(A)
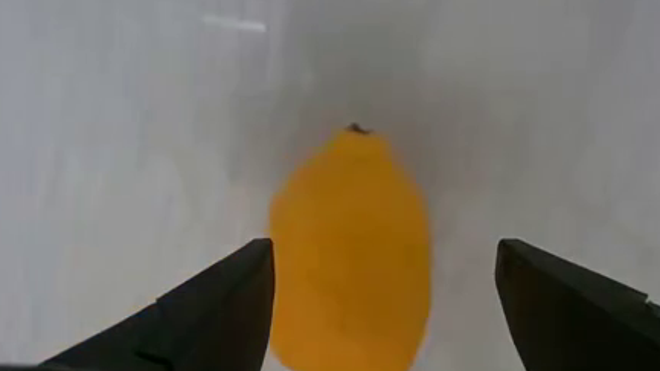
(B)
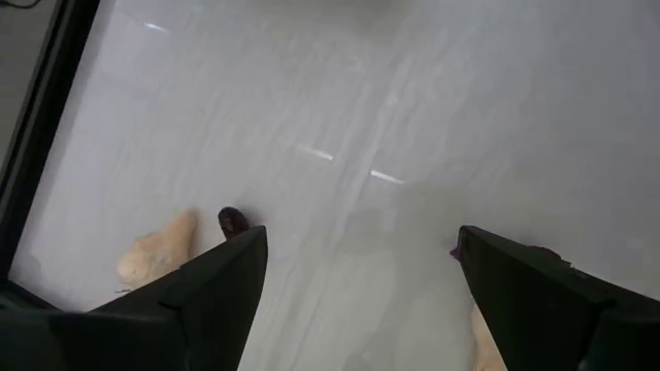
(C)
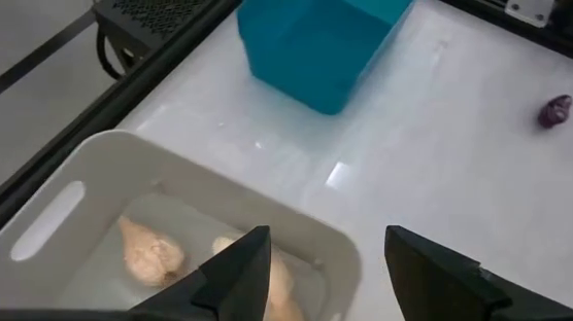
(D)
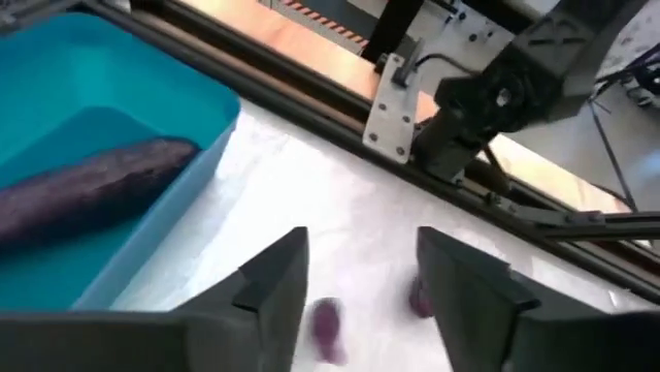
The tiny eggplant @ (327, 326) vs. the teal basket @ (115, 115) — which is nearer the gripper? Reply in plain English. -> Weighing the tiny eggplant @ (327, 326) against the teal basket @ (115, 115), the one closer to the hand is the tiny eggplant.
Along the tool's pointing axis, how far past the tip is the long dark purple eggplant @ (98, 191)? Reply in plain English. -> The gripper's remaining advance to be level with the long dark purple eggplant @ (98, 191) is 0.076m.
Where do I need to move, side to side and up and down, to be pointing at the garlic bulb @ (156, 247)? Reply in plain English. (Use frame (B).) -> Aligning the claw with the garlic bulb @ (156, 247) in the gripper frame takes 0.137m left and 0.065m down.
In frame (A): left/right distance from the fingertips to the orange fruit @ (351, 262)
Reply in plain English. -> The off-center distance of the orange fruit @ (351, 262) from the gripper centerline is 0.009m left.
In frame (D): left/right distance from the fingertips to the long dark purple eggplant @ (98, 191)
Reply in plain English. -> Measured left/right from the fingertips, the long dark purple eggplant @ (98, 191) sits 0.141m left.
